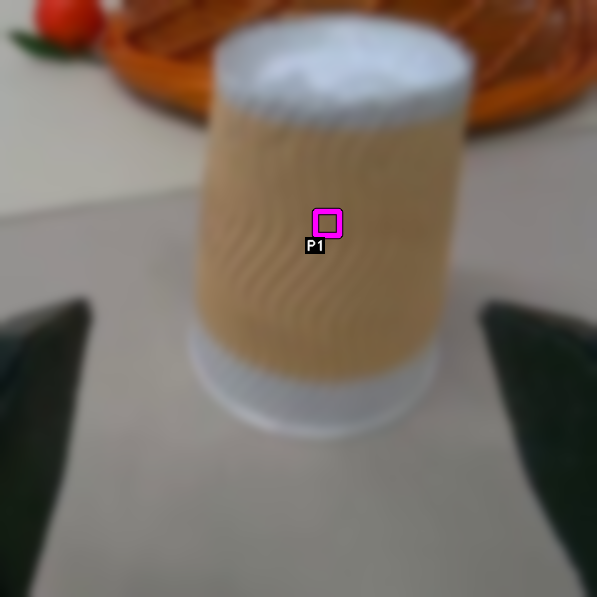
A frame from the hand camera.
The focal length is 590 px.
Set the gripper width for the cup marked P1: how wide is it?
58mm
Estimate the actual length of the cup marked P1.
102mm
